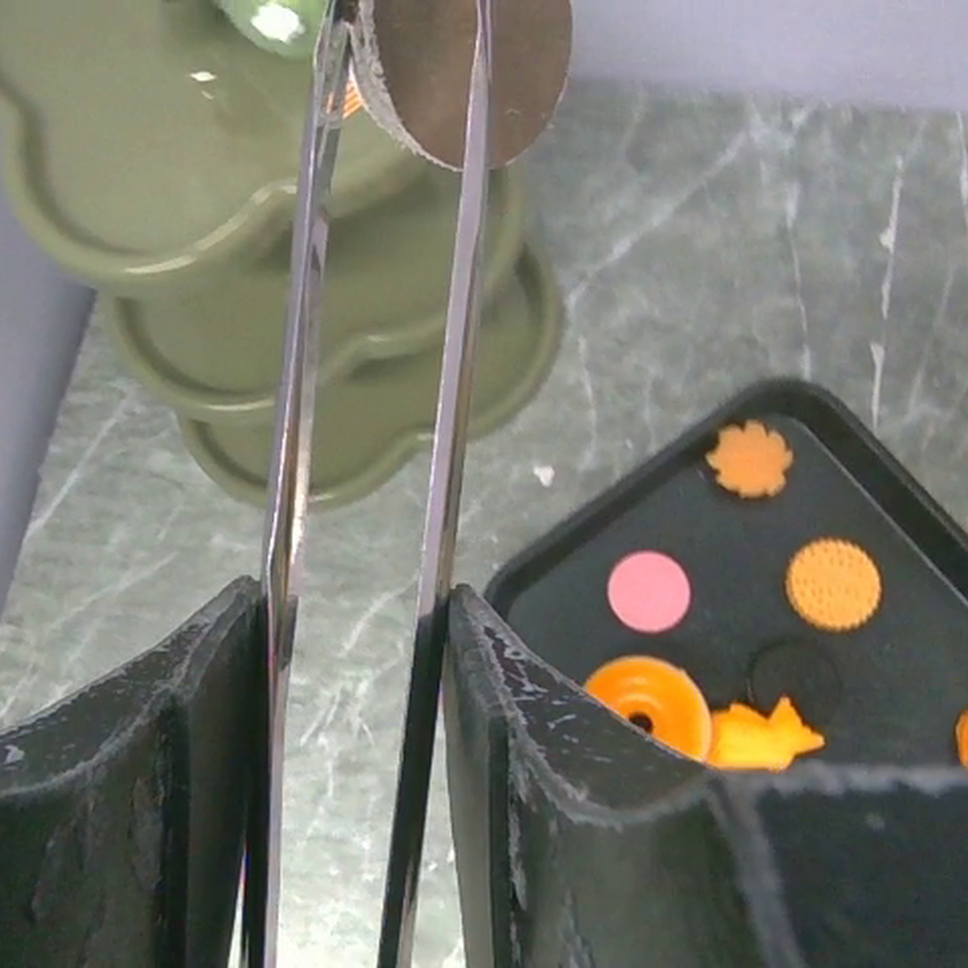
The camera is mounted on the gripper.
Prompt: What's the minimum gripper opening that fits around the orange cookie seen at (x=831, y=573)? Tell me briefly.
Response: That'd be about 4.8 centimeters.

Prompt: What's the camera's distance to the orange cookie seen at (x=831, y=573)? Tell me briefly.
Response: The orange cookie seen at (x=831, y=573) sits about 47.0 centimeters away.

